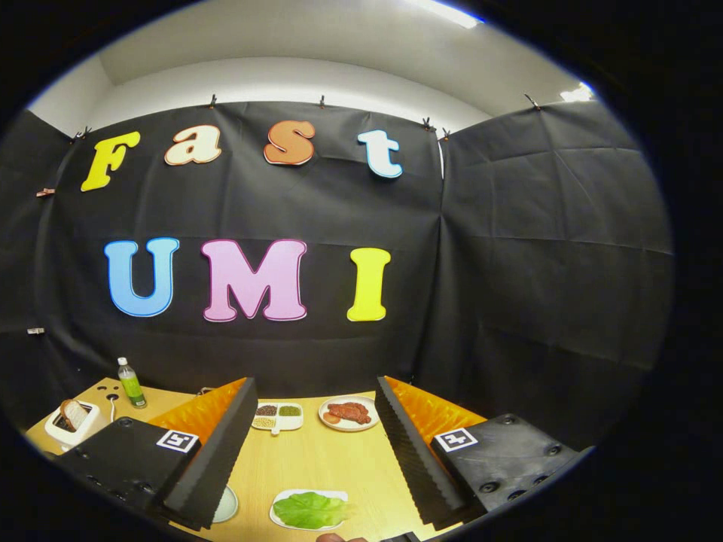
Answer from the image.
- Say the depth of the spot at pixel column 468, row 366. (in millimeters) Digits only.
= 852
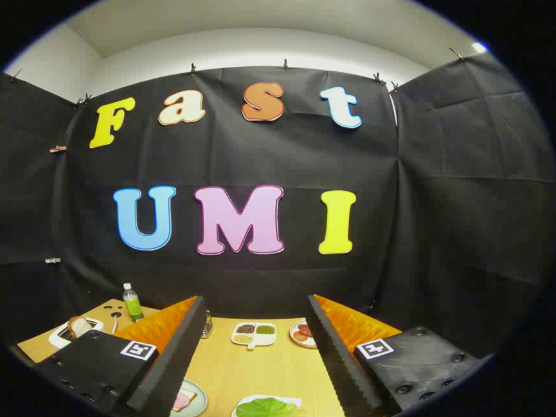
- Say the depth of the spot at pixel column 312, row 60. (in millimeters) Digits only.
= 986
